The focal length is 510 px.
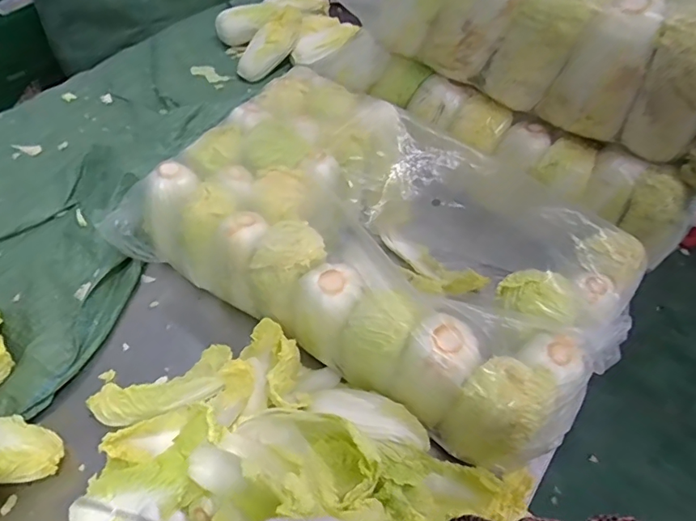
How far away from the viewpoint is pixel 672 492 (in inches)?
54.03

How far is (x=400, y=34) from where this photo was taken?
808 millimetres

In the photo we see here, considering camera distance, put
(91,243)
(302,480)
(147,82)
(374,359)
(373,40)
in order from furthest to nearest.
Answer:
1. (147,82)
2. (373,40)
3. (91,243)
4. (374,359)
5. (302,480)

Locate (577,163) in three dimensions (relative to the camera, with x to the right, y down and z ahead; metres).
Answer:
(0.344, -0.144, 0.775)

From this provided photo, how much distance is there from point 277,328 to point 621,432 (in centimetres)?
132.3

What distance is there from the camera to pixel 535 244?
65.4 cm

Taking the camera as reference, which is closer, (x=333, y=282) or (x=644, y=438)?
(x=333, y=282)

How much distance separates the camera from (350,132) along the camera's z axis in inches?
30.34

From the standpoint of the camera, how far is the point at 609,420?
1.527 metres

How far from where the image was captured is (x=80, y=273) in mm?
760

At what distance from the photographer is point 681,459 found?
1494 millimetres

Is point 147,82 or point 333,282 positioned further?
point 147,82

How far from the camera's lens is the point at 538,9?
0.660 metres

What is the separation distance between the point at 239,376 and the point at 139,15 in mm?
1050

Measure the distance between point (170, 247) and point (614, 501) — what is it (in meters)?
1.374

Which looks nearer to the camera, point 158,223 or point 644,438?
point 158,223

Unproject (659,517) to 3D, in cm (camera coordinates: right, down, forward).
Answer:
(85.1, 70.4, 135.6)

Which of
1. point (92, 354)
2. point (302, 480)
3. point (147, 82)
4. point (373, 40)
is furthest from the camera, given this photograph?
point (147, 82)

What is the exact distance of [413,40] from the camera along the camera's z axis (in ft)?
2.618

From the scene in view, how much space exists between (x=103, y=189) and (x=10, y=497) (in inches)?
17.25

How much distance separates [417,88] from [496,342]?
1.554 ft

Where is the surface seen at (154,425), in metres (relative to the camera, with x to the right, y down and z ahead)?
(-0.229, 0.195, 0.593)

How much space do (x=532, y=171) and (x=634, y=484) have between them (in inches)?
43.55
